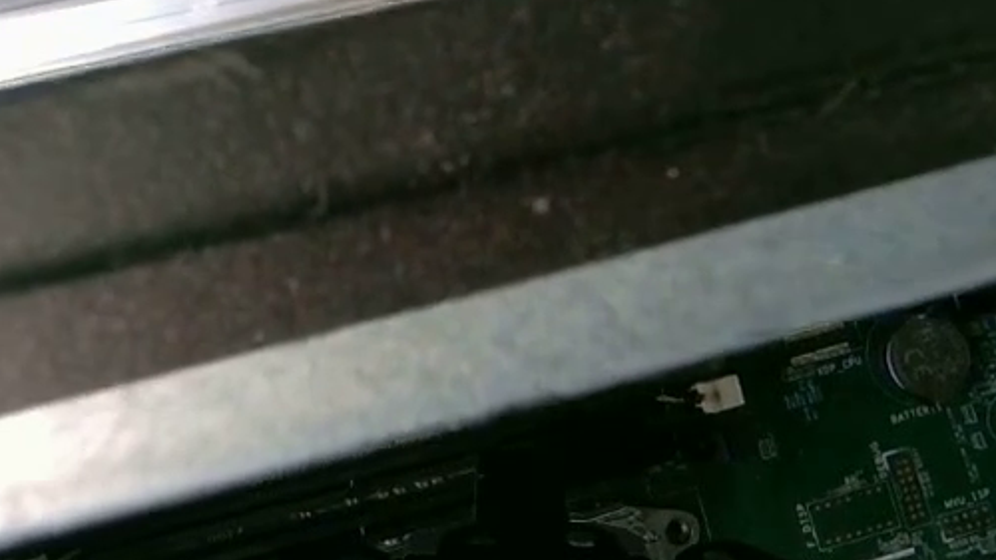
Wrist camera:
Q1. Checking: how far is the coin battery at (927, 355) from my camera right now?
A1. 18.1 centimetres

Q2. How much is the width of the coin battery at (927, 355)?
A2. 2.0 centimetres

